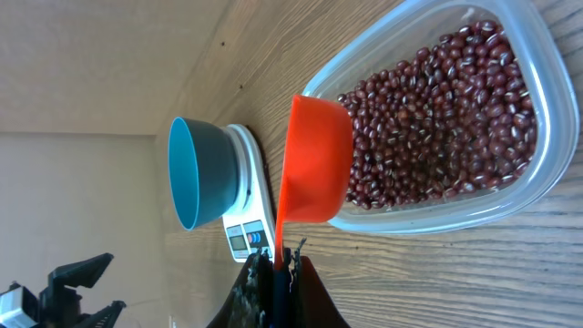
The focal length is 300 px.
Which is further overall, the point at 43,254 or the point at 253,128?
the point at 43,254

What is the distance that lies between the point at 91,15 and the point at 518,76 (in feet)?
1.911

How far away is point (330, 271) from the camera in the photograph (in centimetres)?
33.0

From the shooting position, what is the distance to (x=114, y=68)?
63.7 cm

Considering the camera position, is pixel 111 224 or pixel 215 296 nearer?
pixel 215 296

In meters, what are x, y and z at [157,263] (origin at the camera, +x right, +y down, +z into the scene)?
(-0.495, 0.379, 1.103)

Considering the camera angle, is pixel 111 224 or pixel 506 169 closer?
pixel 506 169

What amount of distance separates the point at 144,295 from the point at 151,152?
526mm

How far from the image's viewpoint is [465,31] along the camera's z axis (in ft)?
0.527

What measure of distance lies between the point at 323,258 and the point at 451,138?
0.700 ft

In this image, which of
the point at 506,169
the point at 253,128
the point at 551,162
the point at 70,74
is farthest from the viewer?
the point at 70,74

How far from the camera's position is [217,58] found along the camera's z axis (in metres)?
0.568

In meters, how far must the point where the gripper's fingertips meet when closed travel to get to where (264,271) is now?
0.020

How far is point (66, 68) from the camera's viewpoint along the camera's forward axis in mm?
607

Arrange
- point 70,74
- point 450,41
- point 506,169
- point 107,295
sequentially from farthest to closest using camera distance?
point 107,295 > point 70,74 > point 450,41 > point 506,169

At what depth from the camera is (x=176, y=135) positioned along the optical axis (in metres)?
0.478

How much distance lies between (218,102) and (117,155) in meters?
0.694

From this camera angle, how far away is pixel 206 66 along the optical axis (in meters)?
0.619

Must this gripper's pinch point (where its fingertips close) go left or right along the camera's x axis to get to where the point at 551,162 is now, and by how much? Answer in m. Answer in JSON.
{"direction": "right", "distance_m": 0.098}

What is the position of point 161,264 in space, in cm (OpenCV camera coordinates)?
(-48.1, 38.6, 111.1)

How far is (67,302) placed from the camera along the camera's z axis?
17.67 inches

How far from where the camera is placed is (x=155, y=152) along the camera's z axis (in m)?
1.132

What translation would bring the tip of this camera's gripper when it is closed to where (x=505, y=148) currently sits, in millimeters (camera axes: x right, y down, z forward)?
(109, -42, 53)

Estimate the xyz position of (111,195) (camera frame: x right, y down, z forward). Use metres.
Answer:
(-0.631, 0.117, 1.044)

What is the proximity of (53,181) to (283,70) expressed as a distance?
0.955 meters

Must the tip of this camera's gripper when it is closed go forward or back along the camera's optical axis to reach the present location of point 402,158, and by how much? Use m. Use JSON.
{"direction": "forward", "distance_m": 0.099}

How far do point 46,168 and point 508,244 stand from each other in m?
1.182
